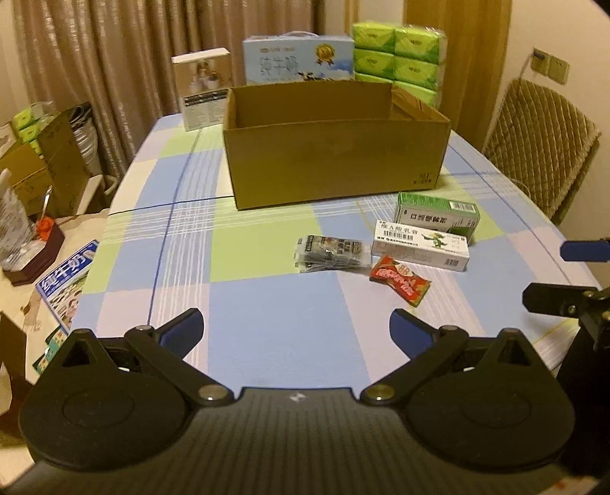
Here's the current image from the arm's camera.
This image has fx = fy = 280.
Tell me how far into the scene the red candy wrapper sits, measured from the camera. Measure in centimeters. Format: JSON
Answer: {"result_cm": 30.4}
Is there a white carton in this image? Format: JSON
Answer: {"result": true}
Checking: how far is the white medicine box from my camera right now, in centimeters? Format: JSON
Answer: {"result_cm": 32.4}
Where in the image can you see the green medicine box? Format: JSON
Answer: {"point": [439, 215]}
